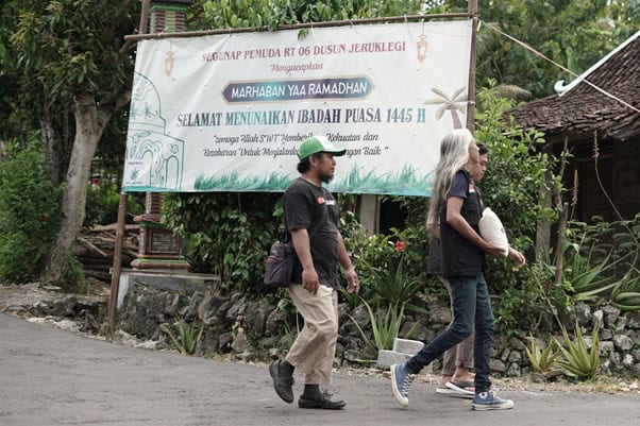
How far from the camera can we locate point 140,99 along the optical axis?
16.9m

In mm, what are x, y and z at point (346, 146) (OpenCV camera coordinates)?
(238, -611, 14837)

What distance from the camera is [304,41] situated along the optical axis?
50.3ft

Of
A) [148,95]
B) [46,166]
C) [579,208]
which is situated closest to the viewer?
[148,95]

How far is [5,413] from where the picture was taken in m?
9.66

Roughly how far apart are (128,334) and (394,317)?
435cm

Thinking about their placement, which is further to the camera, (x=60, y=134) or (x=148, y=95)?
(x=60, y=134)

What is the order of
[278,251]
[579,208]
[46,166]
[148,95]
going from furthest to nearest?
[46,166] > [579,208] > [148,95] > [278,251]

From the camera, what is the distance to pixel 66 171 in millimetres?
27592

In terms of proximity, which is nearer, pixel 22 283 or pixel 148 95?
pixel 148 95

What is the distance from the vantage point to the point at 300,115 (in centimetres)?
1532

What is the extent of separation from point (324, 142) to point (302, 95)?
4.91m

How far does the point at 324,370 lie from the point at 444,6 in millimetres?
6185

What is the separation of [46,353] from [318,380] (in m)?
4.58

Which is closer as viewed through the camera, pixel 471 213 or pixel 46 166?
pixel 471 213

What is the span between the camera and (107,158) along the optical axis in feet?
108

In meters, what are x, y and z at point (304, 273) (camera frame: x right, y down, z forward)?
(-0.10, 0.38, 10.09)

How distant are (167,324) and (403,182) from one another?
417 centimetres

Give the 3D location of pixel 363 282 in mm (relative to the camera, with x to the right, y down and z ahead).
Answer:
(394, 633, 14897)

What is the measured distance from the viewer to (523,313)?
14382mm

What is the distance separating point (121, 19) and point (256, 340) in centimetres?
992

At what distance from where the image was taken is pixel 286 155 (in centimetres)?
1540

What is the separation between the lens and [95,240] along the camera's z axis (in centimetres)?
3049
